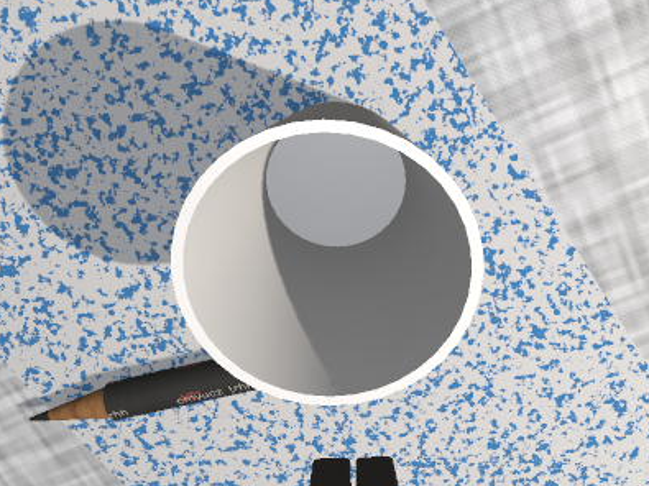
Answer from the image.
How far away does point (105, 10) sit from the point where this was shot, in cm?
=> about 24.1 cm
Tell me the distance from the viewpoint to the marker at pixel (151, 393). In cm, please.
=> about 27.9 cm
How far from the camera would you say the cup at pixel (327, 258) is, in cm?
=> about 25.7 cm
How far does the camera sit from point (515, 109), in cm?
=> about 24.8 cm
Measured from the camera, is point (442, 268) farther than point (393, 115)? Write 1 for yes and 0 for no.
=> 0
How long would a straight line from the cup at pixel (327, 258) to the marker at pixel (151, 393) be, in cm?
=> about 8.7 cm
Is point (500, 296) nearer than 40 cm to the camera or not? Write 1 for yes and 0 for no.
=> 1
Camera distance of point (462, 156), in cm?
=> about 25.4 cm
